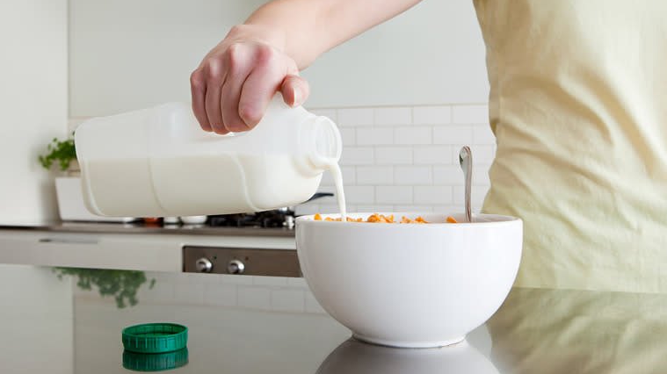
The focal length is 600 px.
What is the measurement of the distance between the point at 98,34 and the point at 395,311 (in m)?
2.90

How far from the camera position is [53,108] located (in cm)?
290

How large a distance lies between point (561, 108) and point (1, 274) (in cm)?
85

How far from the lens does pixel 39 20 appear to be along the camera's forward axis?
9.21 feet

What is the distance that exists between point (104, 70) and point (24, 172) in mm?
616

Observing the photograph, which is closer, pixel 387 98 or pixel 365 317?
pixel 365 317

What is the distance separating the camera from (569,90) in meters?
0.86

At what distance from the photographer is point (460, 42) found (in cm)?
251

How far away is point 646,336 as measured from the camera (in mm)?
507

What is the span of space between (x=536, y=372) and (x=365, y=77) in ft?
7.53

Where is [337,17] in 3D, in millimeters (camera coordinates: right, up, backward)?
(7, 251, -890)

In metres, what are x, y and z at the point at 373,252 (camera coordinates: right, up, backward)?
(0.03, -0.05, -0.45)

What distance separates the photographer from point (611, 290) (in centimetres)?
83

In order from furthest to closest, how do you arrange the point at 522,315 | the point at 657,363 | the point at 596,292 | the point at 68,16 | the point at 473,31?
1. the point at 68,16
2. the point at 473,31
3. the point at 596,292
4. the point at 522,315
5. the point at 657,363

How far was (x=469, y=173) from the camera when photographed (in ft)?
1.91

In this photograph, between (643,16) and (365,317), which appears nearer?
(365,317)

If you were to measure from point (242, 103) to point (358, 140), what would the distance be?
2.04m

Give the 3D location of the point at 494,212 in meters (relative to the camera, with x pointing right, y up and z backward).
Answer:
(0.25, -0.04, -0.93)

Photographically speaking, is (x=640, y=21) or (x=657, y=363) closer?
(x=657, y=363)

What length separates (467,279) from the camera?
46cm

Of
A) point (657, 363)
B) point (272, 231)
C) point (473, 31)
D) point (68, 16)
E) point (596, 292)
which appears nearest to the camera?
point (657, 363)

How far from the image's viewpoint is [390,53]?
258 centimetres

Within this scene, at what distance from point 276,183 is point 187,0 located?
91.1 inches
